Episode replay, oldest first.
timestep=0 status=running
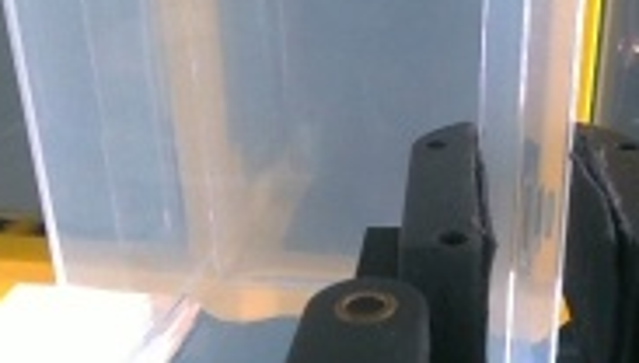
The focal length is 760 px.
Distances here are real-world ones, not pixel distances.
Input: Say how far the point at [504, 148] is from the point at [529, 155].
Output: 3 mm
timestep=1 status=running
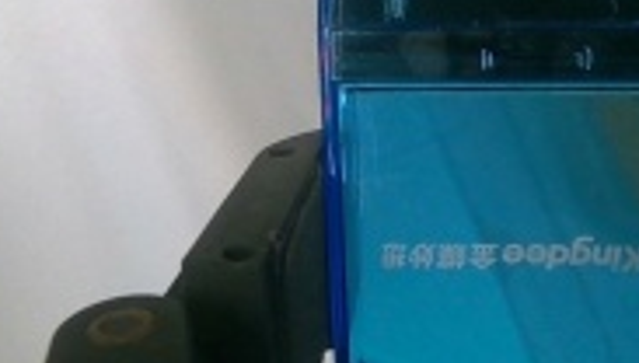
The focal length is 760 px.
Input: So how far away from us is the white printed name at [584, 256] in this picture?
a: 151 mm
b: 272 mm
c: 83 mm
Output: c
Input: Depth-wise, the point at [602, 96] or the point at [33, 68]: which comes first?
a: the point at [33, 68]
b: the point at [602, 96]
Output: b
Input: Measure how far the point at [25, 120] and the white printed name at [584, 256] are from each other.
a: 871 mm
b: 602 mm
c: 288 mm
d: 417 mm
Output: c
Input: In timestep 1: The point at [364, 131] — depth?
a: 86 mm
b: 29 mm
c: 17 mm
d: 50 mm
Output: a
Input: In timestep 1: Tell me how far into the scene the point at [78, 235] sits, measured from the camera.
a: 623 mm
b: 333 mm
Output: b
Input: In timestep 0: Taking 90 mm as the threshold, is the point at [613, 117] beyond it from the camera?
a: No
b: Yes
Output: b
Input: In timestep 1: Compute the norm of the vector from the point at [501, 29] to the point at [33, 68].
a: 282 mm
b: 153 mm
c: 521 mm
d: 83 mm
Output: a
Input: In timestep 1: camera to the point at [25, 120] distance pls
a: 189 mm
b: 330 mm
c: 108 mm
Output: b
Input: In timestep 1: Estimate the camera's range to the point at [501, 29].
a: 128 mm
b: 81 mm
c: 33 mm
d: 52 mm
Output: b
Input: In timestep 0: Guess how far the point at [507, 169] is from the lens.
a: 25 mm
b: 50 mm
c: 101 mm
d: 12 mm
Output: c
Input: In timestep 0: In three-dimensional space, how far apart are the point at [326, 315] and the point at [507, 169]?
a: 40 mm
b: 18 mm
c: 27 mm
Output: a
